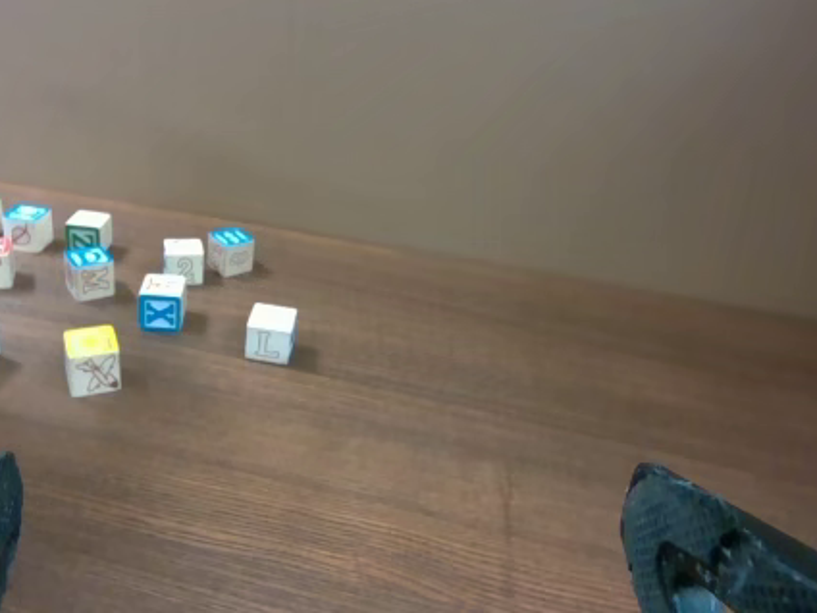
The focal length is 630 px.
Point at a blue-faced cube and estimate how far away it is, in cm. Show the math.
Position in the image: (160, 295)
Edge pixels: (161, 274), (161, 332)
Size in pixels = 332 − 274 = 58 px
Physical size ≈ 4.2 cm
Depth = focal length × physical size ÷ size in pixels = 630 × 4.2 ÷ 58 = 45.6 cm
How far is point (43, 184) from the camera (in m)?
0.669
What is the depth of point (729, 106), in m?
0.536
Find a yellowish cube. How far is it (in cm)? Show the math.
Position in the image: (91, 344)
Edge pixels: (90, 327), (94, 393)
Size in pixels = √((94 − 90)² + (393 − 327)²) = 66 px
Physical size ≈ 3.9 cm
Depth = focal length × physical size ÷ size in pixels = 630 × 3.9 ÷ 66 = 37.2 cm
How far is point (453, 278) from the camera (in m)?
0.585
